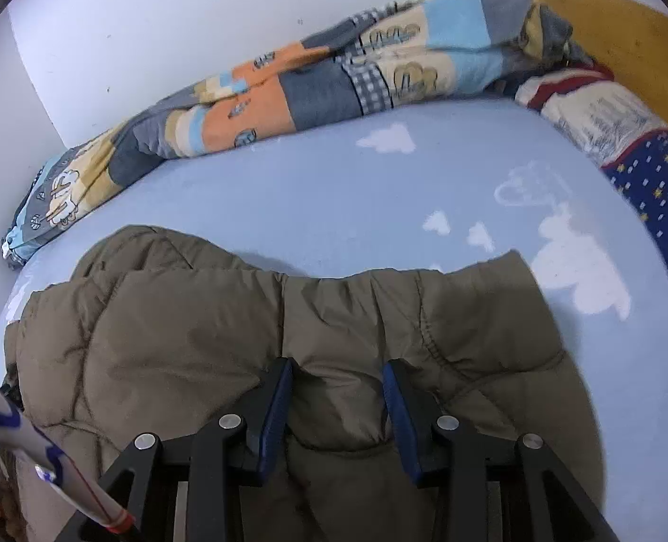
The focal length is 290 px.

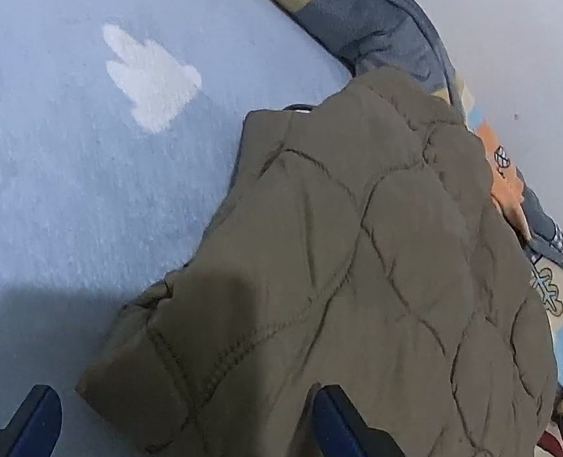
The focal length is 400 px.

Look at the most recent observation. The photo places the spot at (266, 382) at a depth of 12 cm.
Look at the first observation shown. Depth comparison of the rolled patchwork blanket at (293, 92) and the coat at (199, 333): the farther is the rolled patchwork blanket.
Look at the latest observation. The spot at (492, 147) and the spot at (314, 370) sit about 62 cm from each other.
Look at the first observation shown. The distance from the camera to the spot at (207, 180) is 42 cm.
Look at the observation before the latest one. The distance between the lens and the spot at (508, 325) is 12 cm.
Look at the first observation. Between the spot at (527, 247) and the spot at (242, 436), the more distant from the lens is the spot at (527, 247).
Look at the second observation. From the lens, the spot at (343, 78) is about 49 cm away.
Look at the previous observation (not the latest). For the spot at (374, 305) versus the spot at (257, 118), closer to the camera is the spot at (374, 305).
